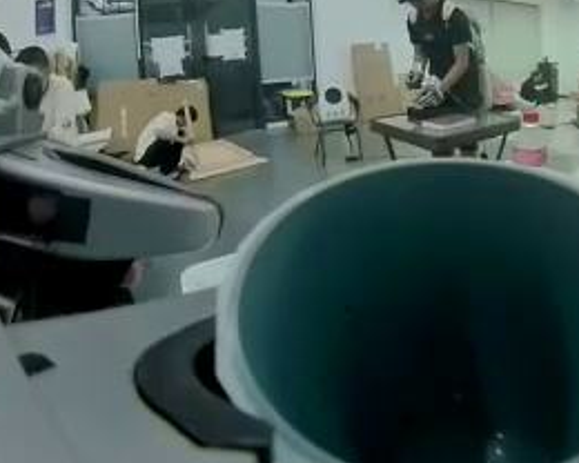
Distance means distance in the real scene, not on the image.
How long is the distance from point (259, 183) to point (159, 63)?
3.01 meters

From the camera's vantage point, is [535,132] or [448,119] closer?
[535,132]

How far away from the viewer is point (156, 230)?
0.16 m

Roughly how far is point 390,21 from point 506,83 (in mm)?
2665

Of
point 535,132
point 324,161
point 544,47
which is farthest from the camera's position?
point 544,47

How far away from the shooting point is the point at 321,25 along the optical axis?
184.04 inches

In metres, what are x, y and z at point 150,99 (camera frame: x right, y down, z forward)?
(-1.961, -1.617, 4.569)

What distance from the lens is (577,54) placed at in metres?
3.76

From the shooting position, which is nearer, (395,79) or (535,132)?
(535,132)

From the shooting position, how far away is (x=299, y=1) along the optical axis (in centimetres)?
471.7

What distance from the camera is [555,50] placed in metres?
4.13

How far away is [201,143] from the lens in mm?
4820

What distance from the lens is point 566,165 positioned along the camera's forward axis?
8.190 ft

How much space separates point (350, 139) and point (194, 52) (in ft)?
9.45

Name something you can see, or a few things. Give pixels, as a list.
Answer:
- teal cup [455,337]

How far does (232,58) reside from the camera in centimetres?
493.3

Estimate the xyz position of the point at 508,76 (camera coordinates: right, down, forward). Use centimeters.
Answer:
(402.8, -284.2, 495.8)

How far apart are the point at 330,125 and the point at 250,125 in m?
2.49
